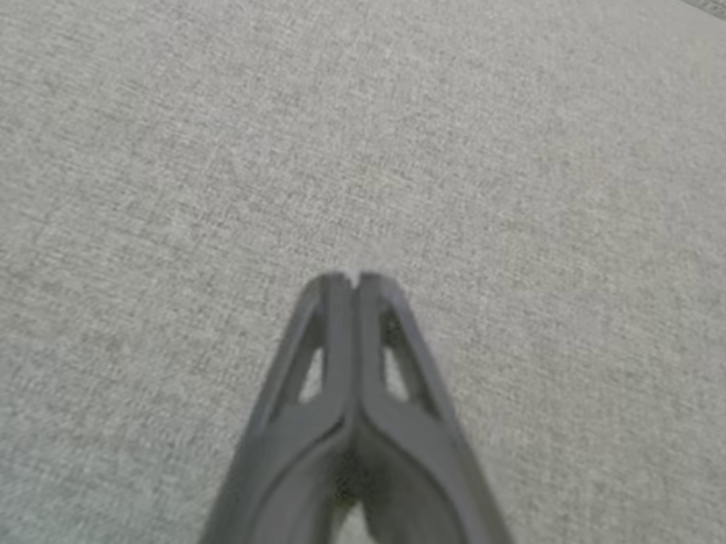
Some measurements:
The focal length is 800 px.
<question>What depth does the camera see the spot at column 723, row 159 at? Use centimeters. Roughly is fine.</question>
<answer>27</answer>
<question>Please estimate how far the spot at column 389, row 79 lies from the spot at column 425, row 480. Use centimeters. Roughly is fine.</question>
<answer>17</answer>
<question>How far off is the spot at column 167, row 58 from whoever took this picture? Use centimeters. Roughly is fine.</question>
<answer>20</answer>
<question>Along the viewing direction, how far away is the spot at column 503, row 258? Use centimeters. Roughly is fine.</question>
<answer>20</answer>
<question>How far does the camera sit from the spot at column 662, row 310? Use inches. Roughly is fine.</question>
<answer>8</answer>
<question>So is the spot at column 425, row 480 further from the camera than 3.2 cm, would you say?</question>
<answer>Yes</answer>
